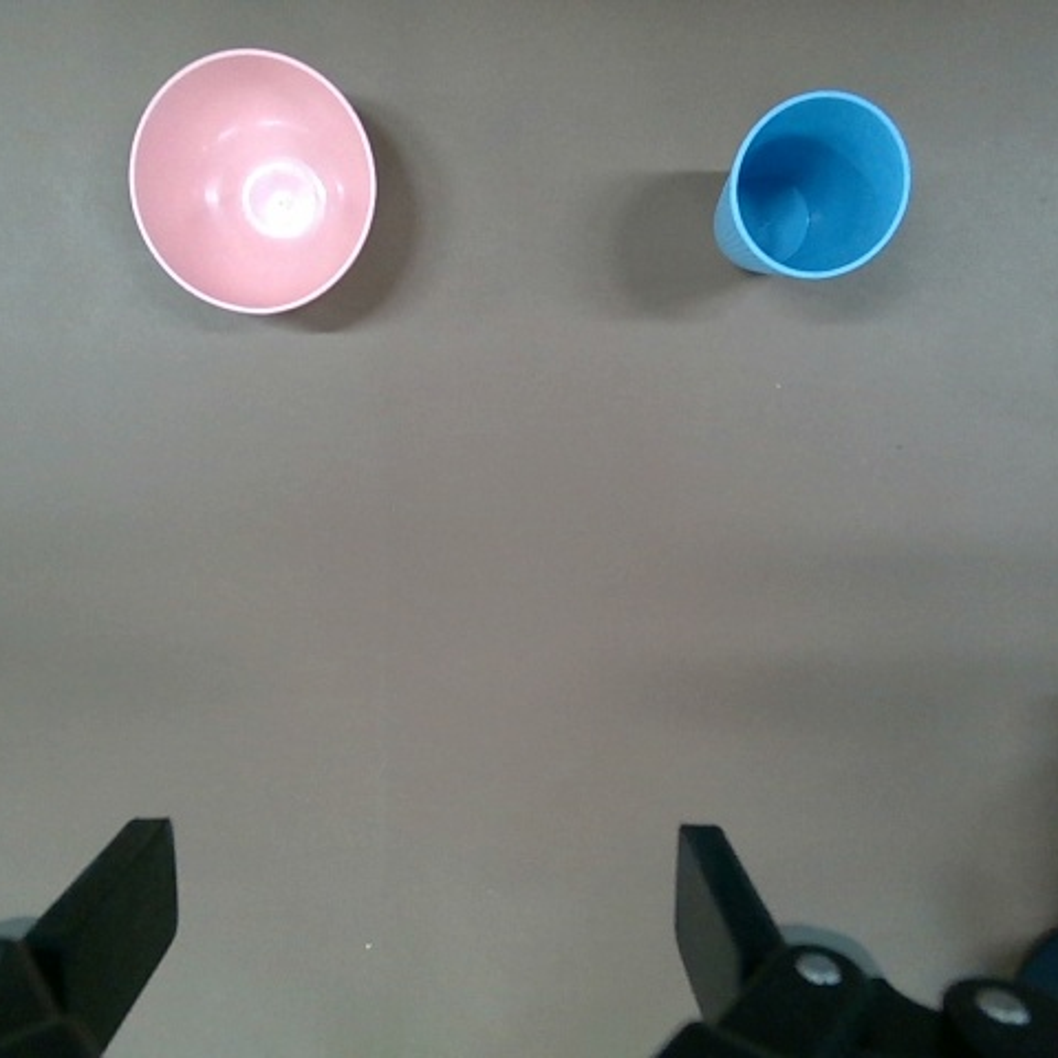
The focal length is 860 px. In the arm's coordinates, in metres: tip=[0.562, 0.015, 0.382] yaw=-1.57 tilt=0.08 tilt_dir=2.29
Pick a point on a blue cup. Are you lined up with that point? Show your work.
Blue cup: pixel (816, 197)
Going straight down, the gripper lands at: (504, 524)
Error right in the image ≈ 0.178 m
Error up in the image ≈ 0.190 m
Image right, in the arm's axes = (cos(yaw), sin(yaw)) = (cos(-1.57), sin(-1.57)) = (0.001, -1.000)
Image up, in the arm's axes = (-sin(yaw), cos(yaw)) = (1.000, 0.001)
Move = error right × image right + error up × image up = 0.178 × (0.001, -1.000) + 0.190 × (1.000, 0.001) = (0.190, -0.178) m
New position = tip + move = (0.562, 0.015) + (0.190, -0.178) = (0.752, -0.163) m
Length of the move = √(0.190² + (-0.178)²) = 0.260 m
Lined up (within 0.02 m)? 0.260 ≥ 0.02, so no
